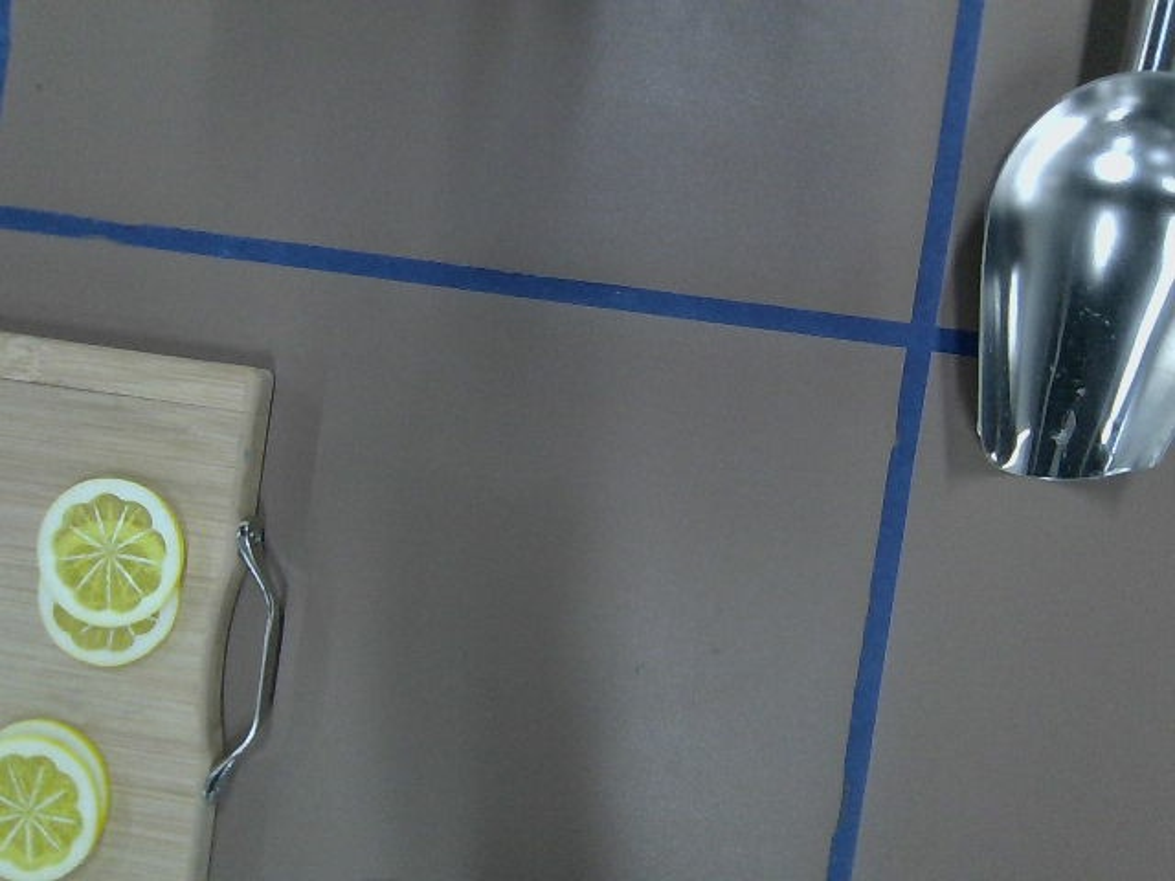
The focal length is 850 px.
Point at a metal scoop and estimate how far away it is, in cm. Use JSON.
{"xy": [1084, 312], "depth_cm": 31.2}
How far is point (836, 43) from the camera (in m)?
0.34
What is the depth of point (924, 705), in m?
0.34
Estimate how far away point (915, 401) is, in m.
0.34
